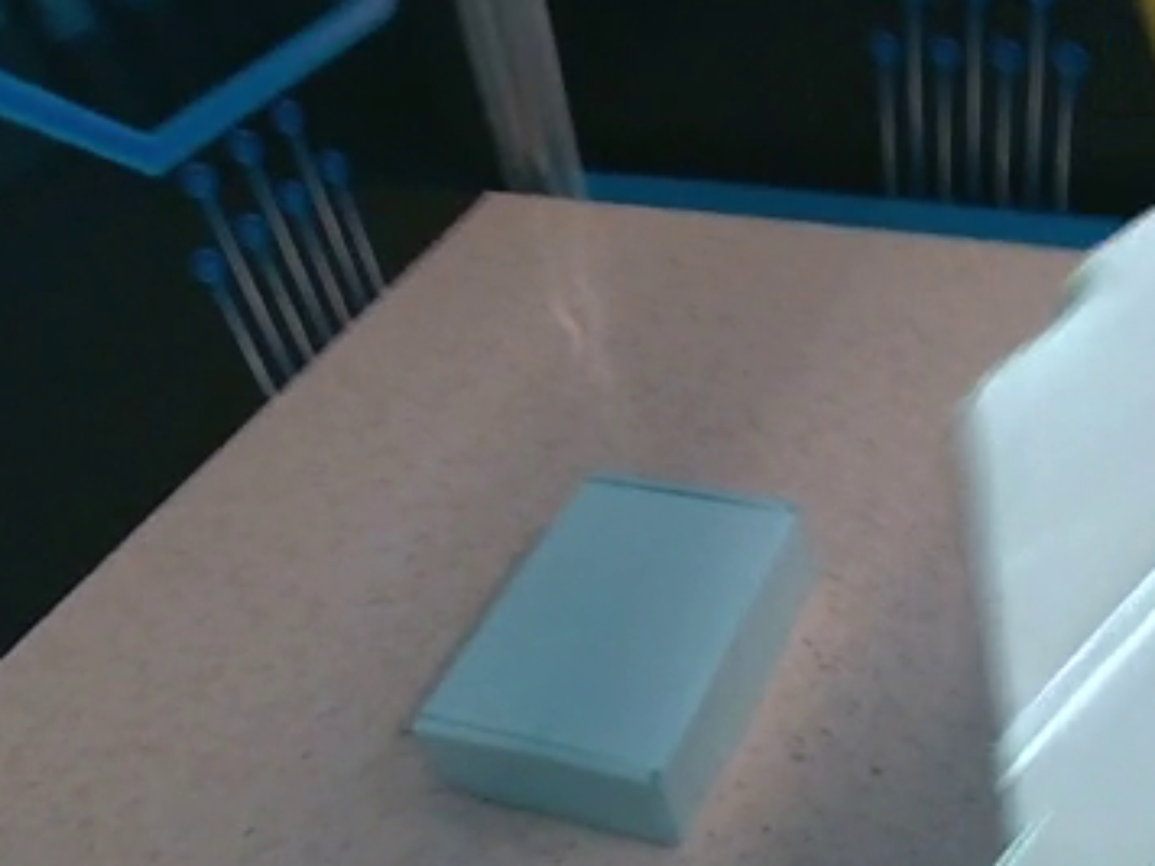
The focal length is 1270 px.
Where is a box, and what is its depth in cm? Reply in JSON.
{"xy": [598, 698], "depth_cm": 47.5}
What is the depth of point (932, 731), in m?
0.498
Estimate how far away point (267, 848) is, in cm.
49.3
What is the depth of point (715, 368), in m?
0.691
